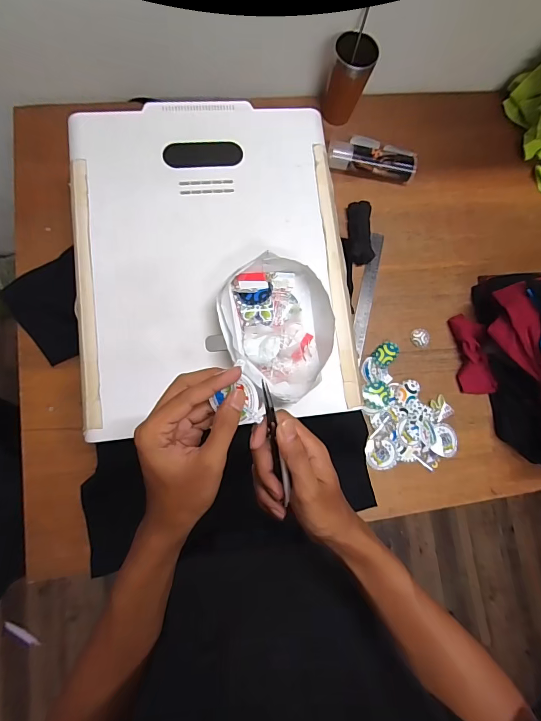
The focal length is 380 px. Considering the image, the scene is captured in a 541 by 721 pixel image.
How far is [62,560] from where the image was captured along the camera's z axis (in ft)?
2.04

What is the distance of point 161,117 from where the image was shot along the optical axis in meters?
0.61

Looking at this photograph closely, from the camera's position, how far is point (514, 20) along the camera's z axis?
83.2cm

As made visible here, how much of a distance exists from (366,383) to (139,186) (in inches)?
20.56

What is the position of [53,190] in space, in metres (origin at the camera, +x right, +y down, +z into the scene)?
(-0.418, -0.327, 0.736)

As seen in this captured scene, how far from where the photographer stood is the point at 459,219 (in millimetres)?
833

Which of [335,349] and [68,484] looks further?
[68,484]

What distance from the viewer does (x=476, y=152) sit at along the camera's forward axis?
34.56 inches

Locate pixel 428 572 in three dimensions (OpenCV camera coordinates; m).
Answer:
(0.603, 0.809, 1.455)

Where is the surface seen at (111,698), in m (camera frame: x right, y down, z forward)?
(-0.129, 0.275, 0.310)

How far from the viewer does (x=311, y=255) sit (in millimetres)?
594

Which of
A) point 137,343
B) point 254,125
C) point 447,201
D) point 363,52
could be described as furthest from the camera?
point 447,201

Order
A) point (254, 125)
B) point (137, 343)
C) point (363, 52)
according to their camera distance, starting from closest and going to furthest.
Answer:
1. point (137, 343)
2. point (254, 125)
3. point (363, 52)

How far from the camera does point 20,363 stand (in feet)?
2.22

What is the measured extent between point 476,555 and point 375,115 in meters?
1.58

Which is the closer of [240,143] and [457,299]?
[240,143]

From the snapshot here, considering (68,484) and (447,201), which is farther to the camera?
(447,201)

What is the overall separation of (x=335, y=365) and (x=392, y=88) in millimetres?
862

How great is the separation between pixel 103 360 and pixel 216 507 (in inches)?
11.52

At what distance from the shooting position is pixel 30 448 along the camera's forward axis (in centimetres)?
65.8

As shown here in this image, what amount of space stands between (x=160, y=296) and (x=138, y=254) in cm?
7.2

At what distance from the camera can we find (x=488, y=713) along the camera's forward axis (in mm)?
324

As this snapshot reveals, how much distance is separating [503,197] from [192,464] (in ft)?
3.00
